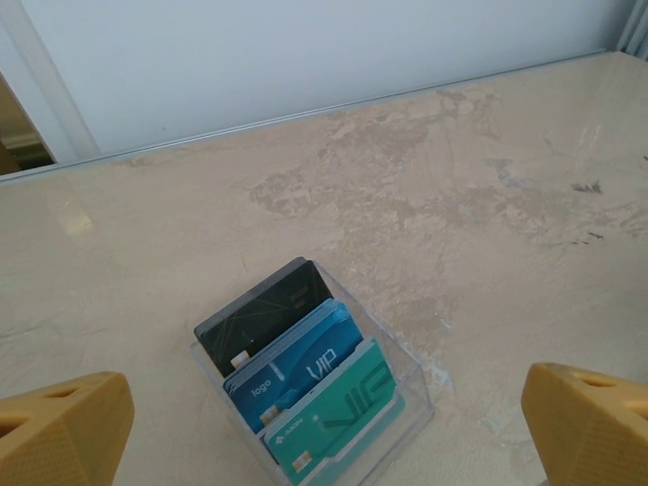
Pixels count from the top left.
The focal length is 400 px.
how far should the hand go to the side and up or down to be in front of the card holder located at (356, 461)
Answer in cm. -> right: 2.1 cm, down: 15.5 cm
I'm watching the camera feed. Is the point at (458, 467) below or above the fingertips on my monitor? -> below
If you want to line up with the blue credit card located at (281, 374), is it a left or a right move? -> left
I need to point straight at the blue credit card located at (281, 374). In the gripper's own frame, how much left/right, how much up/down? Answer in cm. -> left: 2.4 cm, down: 10.1 cm
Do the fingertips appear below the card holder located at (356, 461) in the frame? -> no
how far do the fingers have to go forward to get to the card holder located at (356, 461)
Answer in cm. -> 8.8 cm
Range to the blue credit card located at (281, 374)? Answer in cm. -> 23.2 cm
